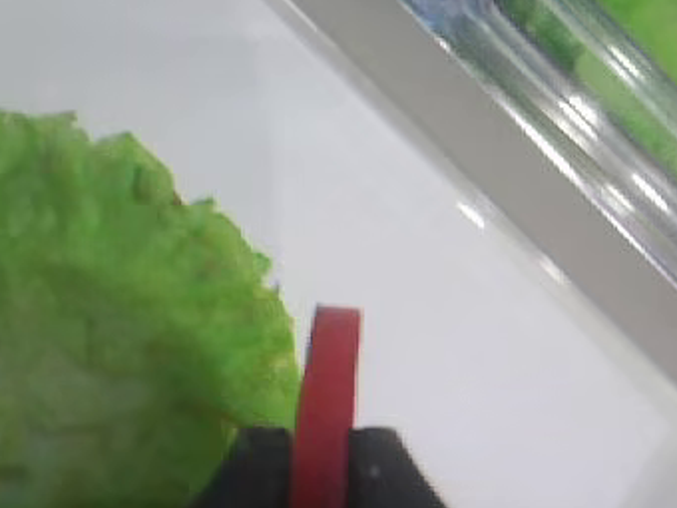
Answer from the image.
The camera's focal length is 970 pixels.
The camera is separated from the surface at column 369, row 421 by 24.8 centimeters.
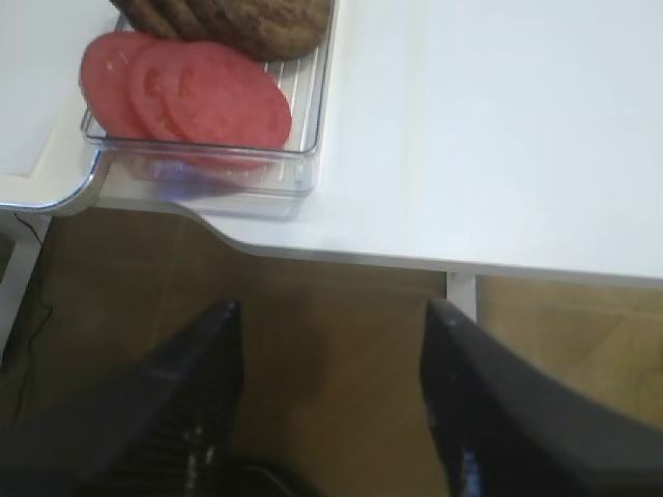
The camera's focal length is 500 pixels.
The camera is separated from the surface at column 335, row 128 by 33.9 centimeters.
